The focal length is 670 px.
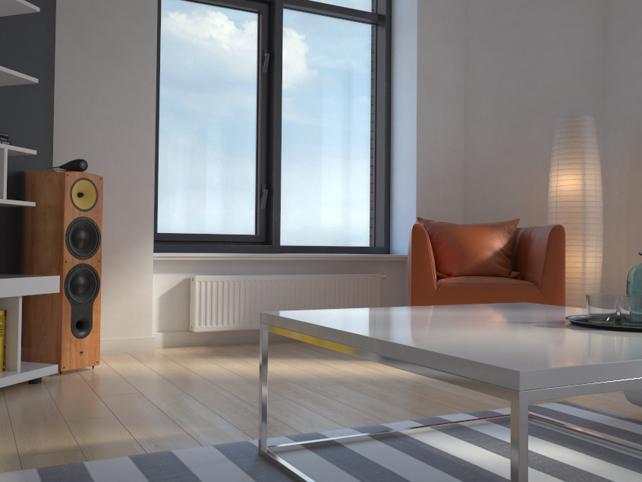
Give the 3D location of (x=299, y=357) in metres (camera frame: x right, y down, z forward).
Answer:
(-0.13, 0.68, 3.97)

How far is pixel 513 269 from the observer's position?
14.8 ft

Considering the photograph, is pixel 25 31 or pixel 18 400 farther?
pixel 25 31

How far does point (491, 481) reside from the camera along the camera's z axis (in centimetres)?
186

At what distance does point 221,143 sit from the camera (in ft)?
15.7

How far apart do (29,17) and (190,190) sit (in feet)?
5.03

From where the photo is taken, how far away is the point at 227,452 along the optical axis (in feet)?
6.78

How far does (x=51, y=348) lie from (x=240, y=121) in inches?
87.1

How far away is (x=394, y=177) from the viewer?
5.25 metres

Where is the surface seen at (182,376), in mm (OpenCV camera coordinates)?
(-685, 671, 3321)

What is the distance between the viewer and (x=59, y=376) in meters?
3.27

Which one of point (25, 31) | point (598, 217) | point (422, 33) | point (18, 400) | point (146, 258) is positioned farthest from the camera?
point (422, 33)

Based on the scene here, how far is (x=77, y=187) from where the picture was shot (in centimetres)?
337

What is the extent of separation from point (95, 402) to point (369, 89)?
347 centimetres

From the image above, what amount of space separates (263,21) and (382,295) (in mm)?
2196

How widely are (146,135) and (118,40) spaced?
58 centimetres

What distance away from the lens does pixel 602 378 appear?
120cm

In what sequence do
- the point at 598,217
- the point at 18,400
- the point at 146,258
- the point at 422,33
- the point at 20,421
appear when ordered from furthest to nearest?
the point at 422,33 > the point at 598,217 > the point at 146,258 > the point at 18,400 > the point at 20,421

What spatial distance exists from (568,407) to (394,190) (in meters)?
2.76

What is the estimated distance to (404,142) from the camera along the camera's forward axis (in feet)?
16.9

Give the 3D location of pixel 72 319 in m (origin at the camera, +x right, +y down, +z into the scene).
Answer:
(-1.24, 0.39, 3.33)

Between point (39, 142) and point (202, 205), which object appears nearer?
point (39, 142)

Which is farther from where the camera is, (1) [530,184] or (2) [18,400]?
(1) [530,184]
